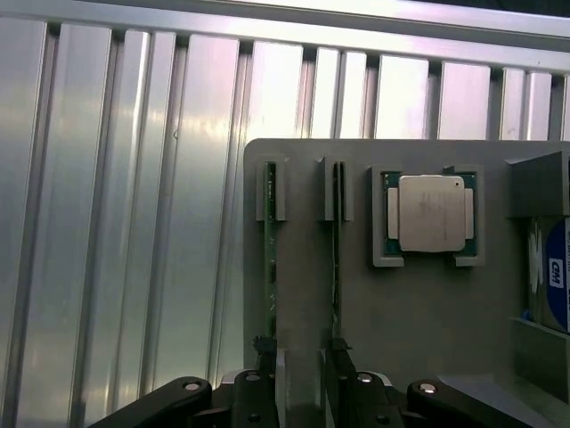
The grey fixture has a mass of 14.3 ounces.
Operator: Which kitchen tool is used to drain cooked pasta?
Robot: A colander
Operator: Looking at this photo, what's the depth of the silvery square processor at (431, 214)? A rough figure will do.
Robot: It's about 20 centimetres away.
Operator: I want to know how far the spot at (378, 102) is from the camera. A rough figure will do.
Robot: The camera is 22 centimetres from the spot at (378, 102).
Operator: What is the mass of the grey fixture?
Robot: 14.3 ounces
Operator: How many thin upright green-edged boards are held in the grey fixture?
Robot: Two
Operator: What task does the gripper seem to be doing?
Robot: Handling computer parts in a holder
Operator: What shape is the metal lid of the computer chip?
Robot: It is roughly square with small tabs on its sides.
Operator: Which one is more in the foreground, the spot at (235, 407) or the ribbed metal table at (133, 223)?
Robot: Should be the spot at (235, 407).
